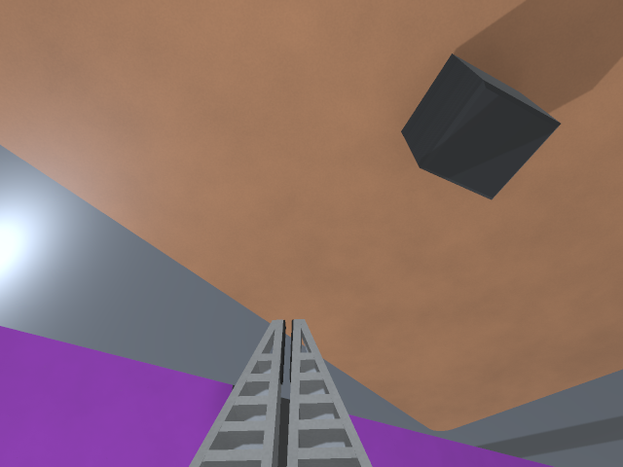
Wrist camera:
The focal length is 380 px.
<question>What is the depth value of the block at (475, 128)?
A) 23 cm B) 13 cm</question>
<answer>B</answer>
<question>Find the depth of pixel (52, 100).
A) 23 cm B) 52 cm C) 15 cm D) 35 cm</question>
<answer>C</answer>
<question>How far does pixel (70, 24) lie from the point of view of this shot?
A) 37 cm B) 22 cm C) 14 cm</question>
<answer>C</answer>
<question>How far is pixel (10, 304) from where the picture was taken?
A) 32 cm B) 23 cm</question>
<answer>B</answer>
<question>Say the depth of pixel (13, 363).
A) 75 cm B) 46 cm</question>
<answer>B</answer>
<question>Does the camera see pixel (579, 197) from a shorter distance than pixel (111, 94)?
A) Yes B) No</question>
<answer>B</answer>
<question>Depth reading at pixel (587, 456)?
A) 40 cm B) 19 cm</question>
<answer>A</answer>
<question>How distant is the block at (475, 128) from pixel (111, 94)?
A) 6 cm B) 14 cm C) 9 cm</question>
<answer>B</answer>
